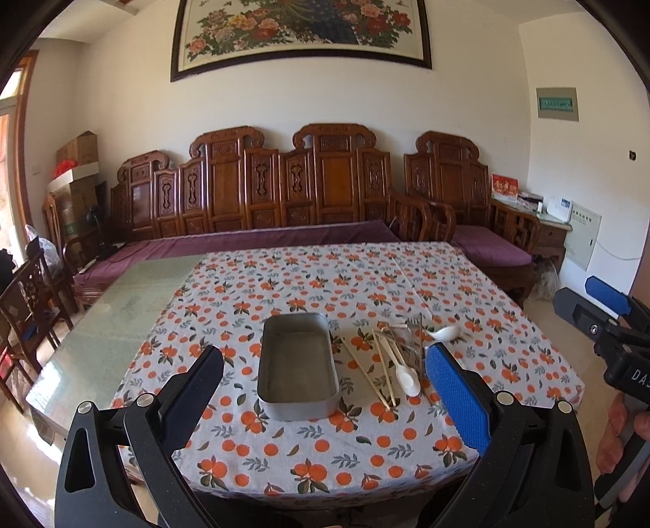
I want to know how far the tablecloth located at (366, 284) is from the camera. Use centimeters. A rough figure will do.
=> 69 centimeters
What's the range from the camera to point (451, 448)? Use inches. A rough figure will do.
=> 11 inches
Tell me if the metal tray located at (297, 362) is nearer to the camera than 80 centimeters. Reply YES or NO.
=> YES
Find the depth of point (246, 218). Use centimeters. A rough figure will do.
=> 151 centimeters
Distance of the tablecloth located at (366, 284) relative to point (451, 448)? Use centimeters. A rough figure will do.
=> 49 centimeters
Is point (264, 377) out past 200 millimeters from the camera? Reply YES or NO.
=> YES
